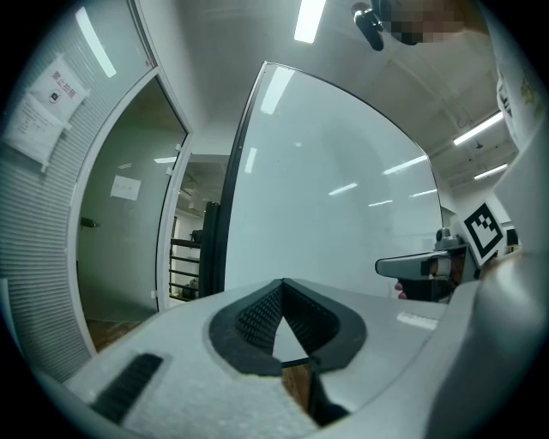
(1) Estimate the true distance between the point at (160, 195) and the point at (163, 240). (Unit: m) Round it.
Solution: The distance is about 0.48 m.
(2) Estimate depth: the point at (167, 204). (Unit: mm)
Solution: Looks like 1183 mm.
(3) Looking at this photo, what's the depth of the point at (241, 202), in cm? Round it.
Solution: Around 22 cm.
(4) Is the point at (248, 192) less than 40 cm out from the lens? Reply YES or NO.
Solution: YES
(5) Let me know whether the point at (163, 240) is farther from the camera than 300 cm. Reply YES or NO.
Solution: NO
